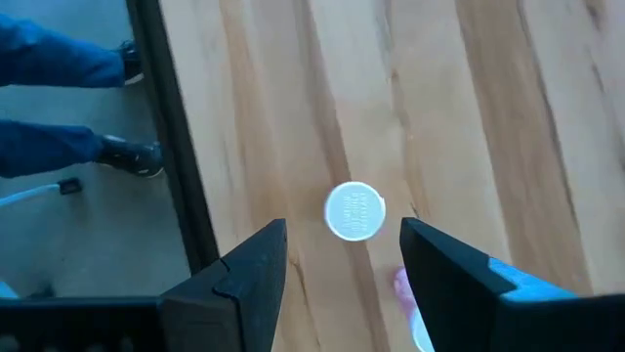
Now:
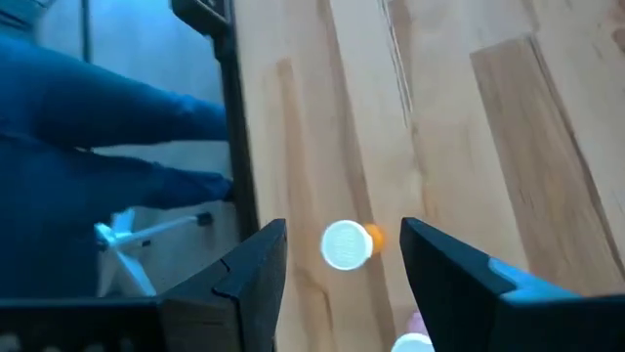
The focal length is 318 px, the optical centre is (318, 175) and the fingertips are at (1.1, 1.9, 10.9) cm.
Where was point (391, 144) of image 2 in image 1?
[368, 93]
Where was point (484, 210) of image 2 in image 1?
[466, 165]
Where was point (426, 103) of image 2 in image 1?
[406, 47]
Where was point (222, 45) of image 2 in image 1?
out of view
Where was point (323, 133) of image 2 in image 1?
[284, 75]
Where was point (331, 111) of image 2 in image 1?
[294, 50]
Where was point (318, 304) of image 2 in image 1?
[290, 279]
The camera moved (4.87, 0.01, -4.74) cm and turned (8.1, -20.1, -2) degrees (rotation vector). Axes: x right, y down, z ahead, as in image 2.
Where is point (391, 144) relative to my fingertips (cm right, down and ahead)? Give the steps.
Same point in image 1: (368, 93)
Lens distortion: small
Corrected for the turn = (368, 93) rotated by (-8.1, 20.1, 2) degrees = (494, 137)
Shift in x = 494 - 391 = 103 px
Pixels from centre = 494 - 318 = 176 px
Depth = (focal length × move right - pixels from centre × move ahead) / shift = (318 × 4.87 - 176 × (-4.74)) / 103 = (1548.66 - (-834.24)) / 103 = 2382.9 / 103 = 23.1 cm
Right of the camera = (x - centre x) × depth / focal length = (391 - 318) × 23.1 / 318 = 5.3 cm
Down from the camera = (y - centre y) × depth / focal length = (144 - 175) × 23.1 / 318 = -2.3 cm
From the fingertips = (right, down, depth) - fingertips = (5.3, -2.3, 23.1) - (1.1, 1.9, 10.9) = (4.2, -4.2, 12.2) cm
Between the fingers? no
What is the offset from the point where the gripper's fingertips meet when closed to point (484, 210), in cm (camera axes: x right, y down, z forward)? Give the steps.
Same point in image 1: (466, 165)
Lens distortion: small
Corrected for the turn = (466, 165) rotated by (-8.1, 20.1, 2) degrees = (638, 223)
Shift in x = 638 - 484 = 154 px
Pixels from centre = 638 - 318 = 320 px
Depth = (focal length × move right - pixels from centre × move ahead) / shift = (318 × 4.87 - 320 × (-4.74)) / 154 = (1548.66 - (-1516.8)) / 154 = 3065.46 / 154 = 19.9 cm
Right of the camera = (x - centre x) × depth / focal length = (484 - 318) × 19.9 / 318 = 10.4 cm
Down from the camera = (y - centre y) × depth / focal length = (210 - 175) × 19.9 / 318 = 2.2 cm
From the fingertips = (right, down, depth) - fingertips = (10.4, 2.2, 19.9) - (1.1, 1.9, 10.9) = (9.3, 0.3, 9.0) cm
Between the fingers? no
